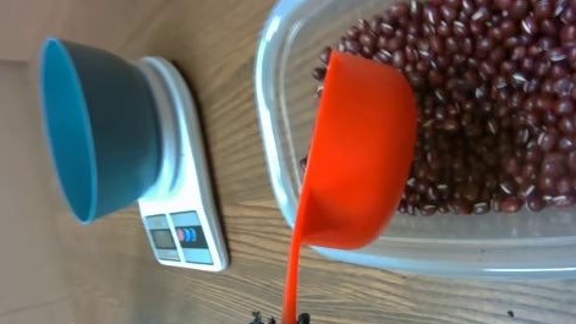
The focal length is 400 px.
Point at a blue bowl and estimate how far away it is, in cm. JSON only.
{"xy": [98, 103], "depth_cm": 30.2}
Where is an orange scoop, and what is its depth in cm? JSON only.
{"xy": [362, 152], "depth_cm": 10.3}
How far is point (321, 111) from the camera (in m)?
0.102
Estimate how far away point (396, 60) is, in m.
0.172
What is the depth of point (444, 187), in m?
0.169
